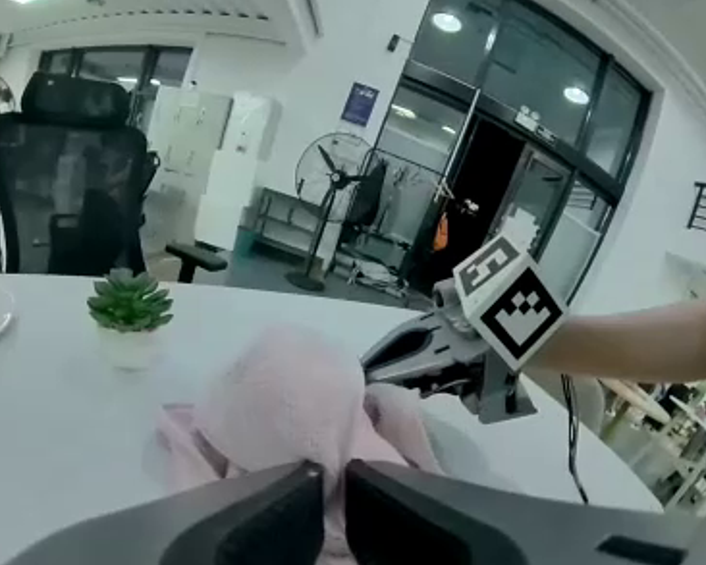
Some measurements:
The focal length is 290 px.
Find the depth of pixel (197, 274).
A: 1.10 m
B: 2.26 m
B: 2.26 m
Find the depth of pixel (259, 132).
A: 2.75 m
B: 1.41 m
A: 2.75 m
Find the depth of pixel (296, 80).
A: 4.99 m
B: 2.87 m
B: 2.87 m
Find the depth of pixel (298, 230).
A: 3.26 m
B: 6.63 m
A: 3.26 m
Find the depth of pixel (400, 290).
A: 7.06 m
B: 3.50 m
B: 3.50 m
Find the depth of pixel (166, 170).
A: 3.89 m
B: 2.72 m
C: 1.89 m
B: 2.72 m
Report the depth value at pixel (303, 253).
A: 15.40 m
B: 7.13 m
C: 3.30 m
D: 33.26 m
C: 3.30 m
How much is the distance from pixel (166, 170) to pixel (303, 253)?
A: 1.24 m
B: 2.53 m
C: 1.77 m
C: 1.77 m
